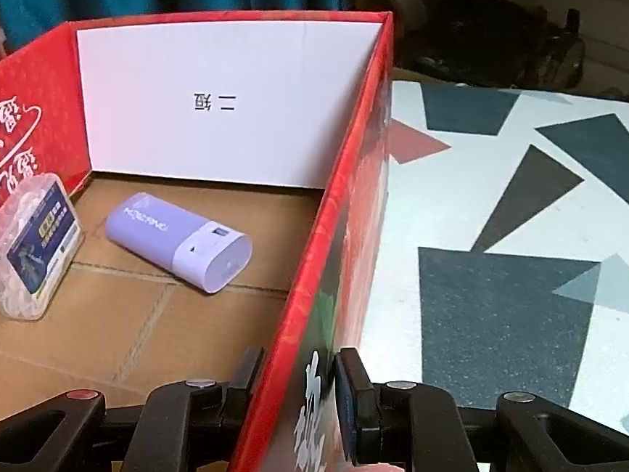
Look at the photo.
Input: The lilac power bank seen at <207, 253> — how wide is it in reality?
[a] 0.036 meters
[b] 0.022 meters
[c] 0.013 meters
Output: a
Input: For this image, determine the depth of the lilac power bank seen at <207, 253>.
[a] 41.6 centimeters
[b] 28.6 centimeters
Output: b
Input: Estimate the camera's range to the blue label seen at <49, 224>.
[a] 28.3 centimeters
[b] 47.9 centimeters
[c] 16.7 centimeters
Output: a
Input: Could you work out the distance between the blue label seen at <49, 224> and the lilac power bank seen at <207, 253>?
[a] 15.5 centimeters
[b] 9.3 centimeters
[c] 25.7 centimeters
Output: b
